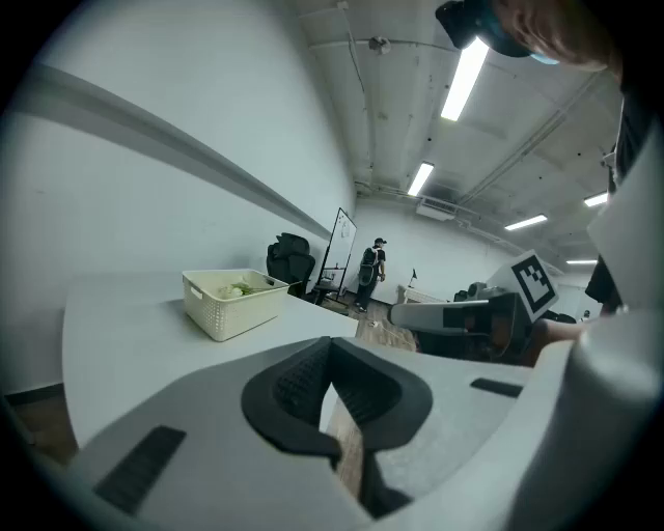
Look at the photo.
> Depth reading at the spot at pixel [200, 338], in cm?
35 cm.
> Where along the depth axis is the spot at pixel [397, 253], counting from the camera, in cm?
431 cm.
> Where along the depth axis is the spot at pixel [292, 324], counting from the camera, in cm?
62 cm.
> distance camera the basket at [232, 306]
[cm]
38 cm.
